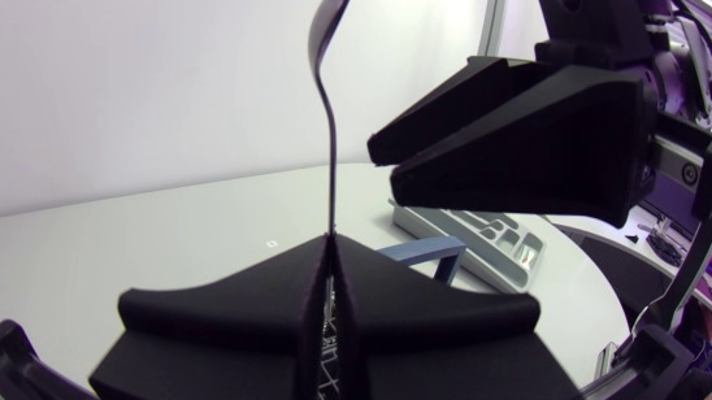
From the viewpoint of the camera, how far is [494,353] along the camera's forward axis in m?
0.04

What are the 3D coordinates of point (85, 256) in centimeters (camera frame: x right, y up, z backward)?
(-44.1, -10.8, -32.7)

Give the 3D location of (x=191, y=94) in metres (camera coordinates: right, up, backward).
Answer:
(-0.351, 0.224, -0.532)

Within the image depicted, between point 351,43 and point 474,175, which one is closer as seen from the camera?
point 474,175

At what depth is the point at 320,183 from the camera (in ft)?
2.52

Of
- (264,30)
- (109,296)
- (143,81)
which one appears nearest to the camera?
(109,296)

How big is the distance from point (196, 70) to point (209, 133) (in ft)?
0.49

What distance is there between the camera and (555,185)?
0.275ft

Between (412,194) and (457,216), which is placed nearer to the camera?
(412,194)

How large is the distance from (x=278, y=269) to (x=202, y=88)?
0.62 m

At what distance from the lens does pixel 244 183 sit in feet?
2.23

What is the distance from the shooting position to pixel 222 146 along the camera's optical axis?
645 mm

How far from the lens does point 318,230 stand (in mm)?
583

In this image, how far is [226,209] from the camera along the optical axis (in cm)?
56.6

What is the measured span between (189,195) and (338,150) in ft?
1.61

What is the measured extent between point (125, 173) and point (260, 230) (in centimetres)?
33.9

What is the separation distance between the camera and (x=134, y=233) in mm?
420

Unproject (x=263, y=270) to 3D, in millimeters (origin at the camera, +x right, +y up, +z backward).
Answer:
(-22, -17, -66)

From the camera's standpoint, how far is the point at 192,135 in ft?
1.90

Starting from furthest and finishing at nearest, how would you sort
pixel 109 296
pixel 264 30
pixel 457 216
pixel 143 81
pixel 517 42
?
pixel 517 42
pixel 457 216
pixel 264 30
pixel 143 81
pixel 109 296

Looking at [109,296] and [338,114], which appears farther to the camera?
[338,114]

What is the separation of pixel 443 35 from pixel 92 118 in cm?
118.9

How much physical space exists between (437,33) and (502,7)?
0.971 feet
